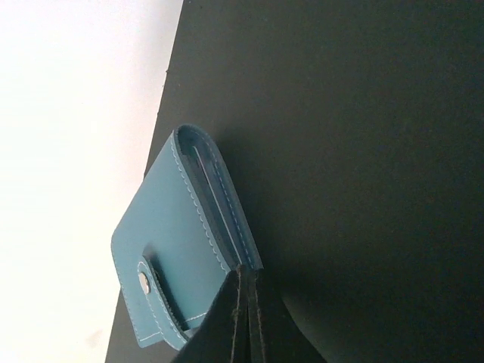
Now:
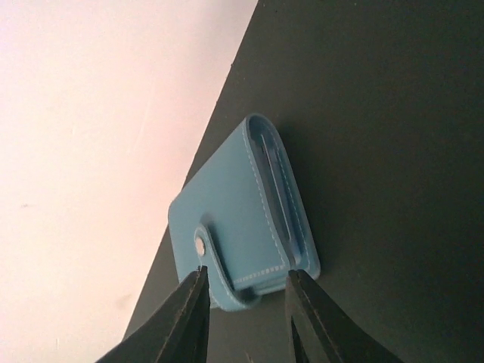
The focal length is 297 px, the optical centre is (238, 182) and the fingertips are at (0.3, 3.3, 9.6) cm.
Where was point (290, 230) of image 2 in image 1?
[238, 251]
